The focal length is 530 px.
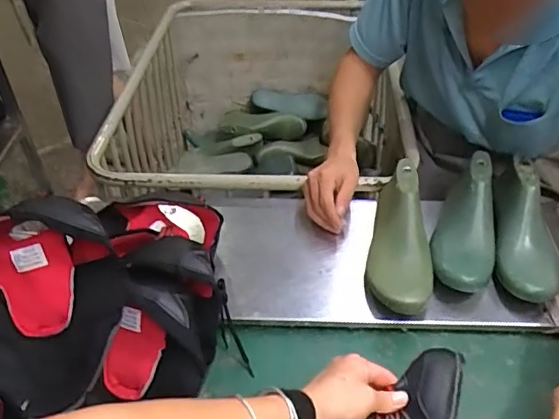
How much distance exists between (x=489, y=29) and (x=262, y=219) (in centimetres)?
47.6

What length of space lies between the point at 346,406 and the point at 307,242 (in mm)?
334

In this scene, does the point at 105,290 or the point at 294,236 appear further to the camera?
the point at 294,236

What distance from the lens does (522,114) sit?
2.659 ft

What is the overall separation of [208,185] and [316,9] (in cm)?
72.4

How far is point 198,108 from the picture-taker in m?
1.425

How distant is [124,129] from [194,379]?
920 mm

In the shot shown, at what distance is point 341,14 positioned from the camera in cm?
141.1

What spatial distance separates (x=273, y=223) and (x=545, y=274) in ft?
1.268

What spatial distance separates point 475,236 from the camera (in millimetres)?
709

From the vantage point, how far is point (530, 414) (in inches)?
24.66

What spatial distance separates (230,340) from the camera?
0.690 m

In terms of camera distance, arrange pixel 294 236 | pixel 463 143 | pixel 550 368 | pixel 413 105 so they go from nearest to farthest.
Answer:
1. pixel 550 368
2. pixel 294 236
3. pixel 463 143
4. pixel 413 105

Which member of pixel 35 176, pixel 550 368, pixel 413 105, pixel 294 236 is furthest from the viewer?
pixel 35 176

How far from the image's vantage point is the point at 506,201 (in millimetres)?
755

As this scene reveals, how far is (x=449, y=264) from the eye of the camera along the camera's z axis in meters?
0.698

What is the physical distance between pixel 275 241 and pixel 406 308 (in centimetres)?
22.9

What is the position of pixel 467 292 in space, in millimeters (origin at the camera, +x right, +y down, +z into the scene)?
(250, 111, 700)

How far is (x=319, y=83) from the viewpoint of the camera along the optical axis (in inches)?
53.91

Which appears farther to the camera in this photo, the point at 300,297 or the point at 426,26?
the point at 426,26

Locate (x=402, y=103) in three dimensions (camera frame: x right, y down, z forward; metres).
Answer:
(0.252, -0.217, 1.078)

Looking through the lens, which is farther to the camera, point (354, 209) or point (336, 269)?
point (354, 209)

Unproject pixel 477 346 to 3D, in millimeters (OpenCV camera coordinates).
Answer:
(258, 178, 685)
